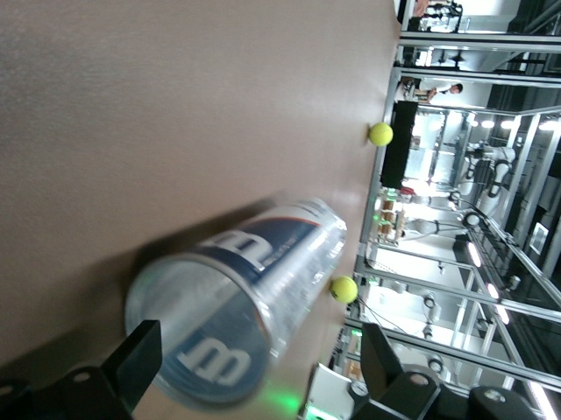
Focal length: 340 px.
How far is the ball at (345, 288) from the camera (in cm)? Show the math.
True size ~ 6.8 cm
Edges: (335, 299), (354, 280)
Size in the image = sqrt((354 - 335)**2 + (299 - 280)**2) = 27 px
Distance from the camera = focal length * true size / size in the image = 340 * 6.8 / 27 = 85.6 cm
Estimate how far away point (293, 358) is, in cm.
58.1
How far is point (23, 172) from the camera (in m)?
0.105
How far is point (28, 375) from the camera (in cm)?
12.1
